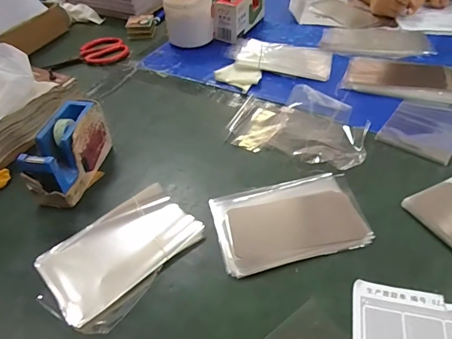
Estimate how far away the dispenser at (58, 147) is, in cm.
51.9
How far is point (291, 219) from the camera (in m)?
0.466
